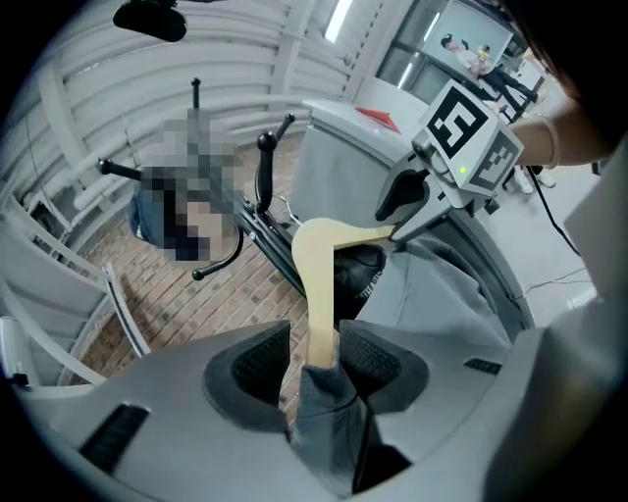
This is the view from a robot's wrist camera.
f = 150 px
Along the camera's viewing axis, point 238,246 is 0.220 m out.
Straight-line distance, point 432,173 to point 238,246: 0.280 m.
In camera coordinates, point 330,199 has a depth of 0.454 m.
Seen from the camera, point 237,281 lies at a depth of 0.630 m.
In camera coordinates, point 272,115 has a depth of 1.185 m.
The camera sees point 280,238 at a depth of 0.215 m.
